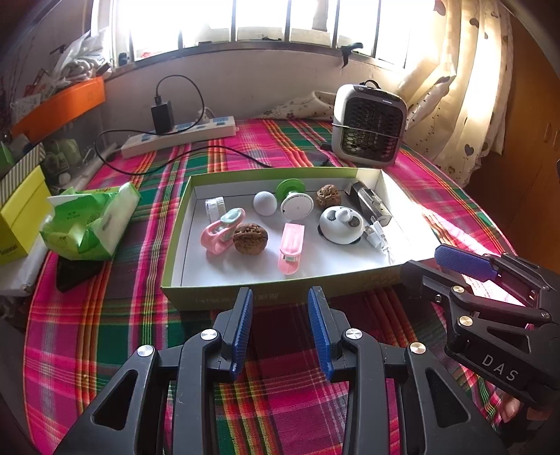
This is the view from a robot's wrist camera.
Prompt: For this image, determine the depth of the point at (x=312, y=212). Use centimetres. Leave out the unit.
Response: 23.7

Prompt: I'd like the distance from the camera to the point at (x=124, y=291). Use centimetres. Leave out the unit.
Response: 15.9

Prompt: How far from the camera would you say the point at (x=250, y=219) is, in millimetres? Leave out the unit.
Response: 226

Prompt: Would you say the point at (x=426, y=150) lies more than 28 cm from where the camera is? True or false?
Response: True

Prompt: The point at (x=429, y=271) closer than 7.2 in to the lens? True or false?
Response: True

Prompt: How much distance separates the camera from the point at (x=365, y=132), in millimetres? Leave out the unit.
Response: 287

